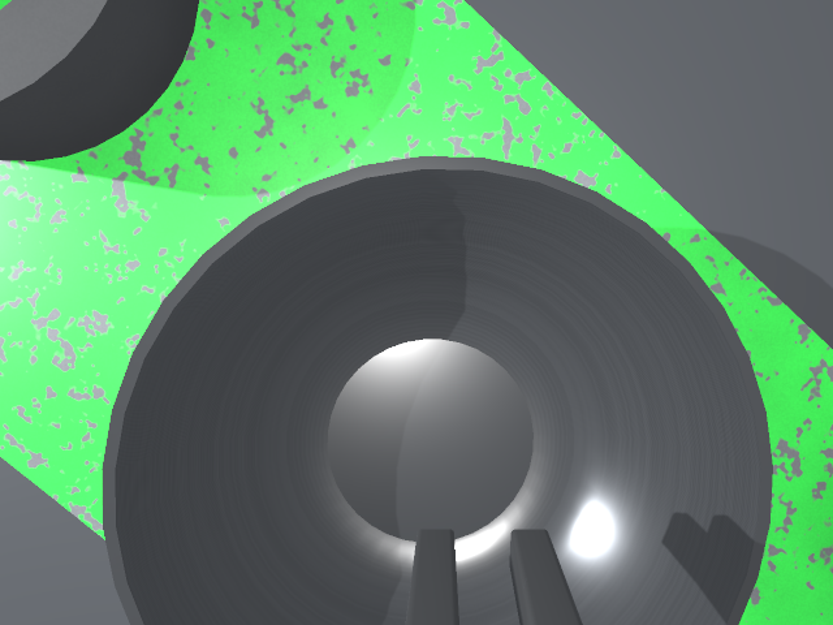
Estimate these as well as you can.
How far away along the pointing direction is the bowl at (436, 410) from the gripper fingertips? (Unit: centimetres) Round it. 7
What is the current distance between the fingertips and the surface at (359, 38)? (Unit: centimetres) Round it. 15
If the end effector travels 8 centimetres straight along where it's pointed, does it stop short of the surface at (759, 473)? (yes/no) no
